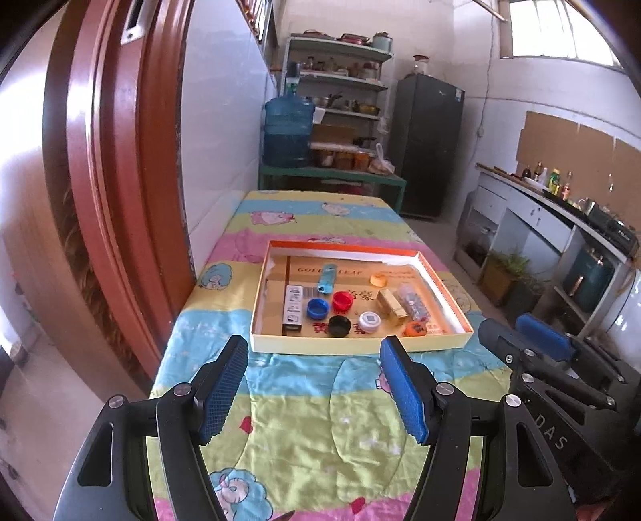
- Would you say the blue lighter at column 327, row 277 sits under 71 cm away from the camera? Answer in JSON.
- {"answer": true}
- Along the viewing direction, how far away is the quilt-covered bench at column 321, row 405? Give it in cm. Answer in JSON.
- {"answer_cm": 22.9}
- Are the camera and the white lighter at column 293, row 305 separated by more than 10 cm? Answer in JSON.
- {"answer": true}
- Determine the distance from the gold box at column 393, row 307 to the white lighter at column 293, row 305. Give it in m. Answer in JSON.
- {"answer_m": 0.139}
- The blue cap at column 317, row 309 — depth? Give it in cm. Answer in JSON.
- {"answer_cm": 34.0}
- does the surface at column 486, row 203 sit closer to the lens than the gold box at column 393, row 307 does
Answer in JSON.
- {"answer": false}
